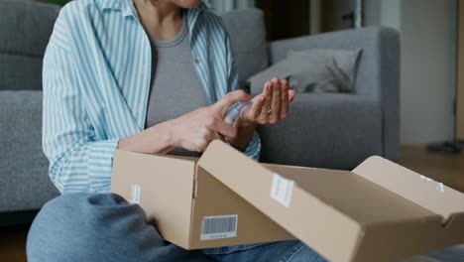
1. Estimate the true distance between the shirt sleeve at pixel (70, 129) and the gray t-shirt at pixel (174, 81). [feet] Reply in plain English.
From the shirt sleeve at pixel (70, 129) to the gray t-shirt at pixel (174, 81) it is 1.0 feet.
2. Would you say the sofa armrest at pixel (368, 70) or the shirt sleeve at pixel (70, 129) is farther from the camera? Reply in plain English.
Between the sofa armrest at pixel (368, 70) and the shirt sleeve at pixel (70, 129), the object deeper in the scene is the sofa armrest.
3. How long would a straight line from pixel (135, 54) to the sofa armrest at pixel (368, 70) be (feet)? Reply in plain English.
Measured point to point, pixel (135, 54) and the sofa armrest at pixel (368, 70) are 5.0 feet apart.
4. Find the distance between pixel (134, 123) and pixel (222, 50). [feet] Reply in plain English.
The actual distance between pixel (134, 123) and pixel (222, 50) is close to 1.3 feet.
